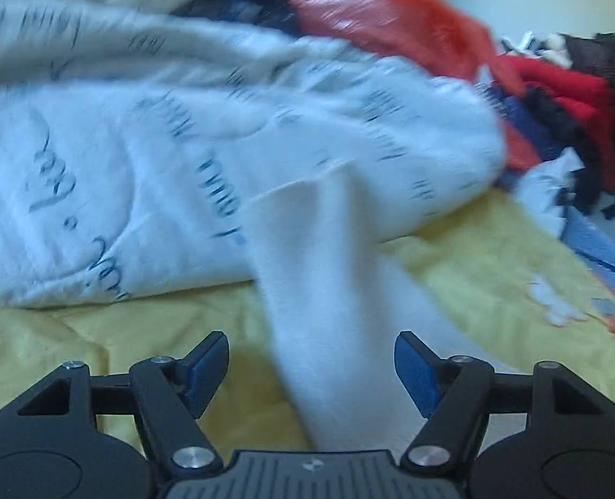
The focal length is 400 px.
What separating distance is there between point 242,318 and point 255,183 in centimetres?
6.3

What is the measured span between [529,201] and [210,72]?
49.1 centimetres

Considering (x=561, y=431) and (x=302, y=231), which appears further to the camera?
(x=302, y=231)

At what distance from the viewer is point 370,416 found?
158 millimetres

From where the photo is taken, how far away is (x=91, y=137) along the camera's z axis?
0.497 ft

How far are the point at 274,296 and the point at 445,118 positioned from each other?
0.908 ft

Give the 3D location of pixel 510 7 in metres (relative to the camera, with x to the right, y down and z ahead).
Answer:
(1.151, -1.372, 1.769)

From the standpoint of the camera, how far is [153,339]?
15.2 cm

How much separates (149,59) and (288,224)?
0.425ft

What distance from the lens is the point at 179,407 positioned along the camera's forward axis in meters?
0.075

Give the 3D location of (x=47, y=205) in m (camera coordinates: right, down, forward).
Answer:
(-0.104, -0.017, 0.136)

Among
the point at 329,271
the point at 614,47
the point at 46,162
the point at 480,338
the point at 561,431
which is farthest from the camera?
the point at 614,47

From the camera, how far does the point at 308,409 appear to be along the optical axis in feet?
0.503

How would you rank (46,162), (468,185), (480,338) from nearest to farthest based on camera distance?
1. (46,162)
2. (480,338)
3. (468,185)

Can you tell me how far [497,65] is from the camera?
0.589 metres

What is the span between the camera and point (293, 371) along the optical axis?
161 mm

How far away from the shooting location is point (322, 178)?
202 millimetres

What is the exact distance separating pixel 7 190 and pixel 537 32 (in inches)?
92.90

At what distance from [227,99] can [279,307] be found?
109 millimetres

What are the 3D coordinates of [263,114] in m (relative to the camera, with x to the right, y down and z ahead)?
(-0.023, -0.071, 0.205)

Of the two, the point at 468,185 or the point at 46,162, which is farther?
the point at 468,185

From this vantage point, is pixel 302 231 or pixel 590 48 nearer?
pixel 302 231

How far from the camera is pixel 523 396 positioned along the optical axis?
0.265 feet
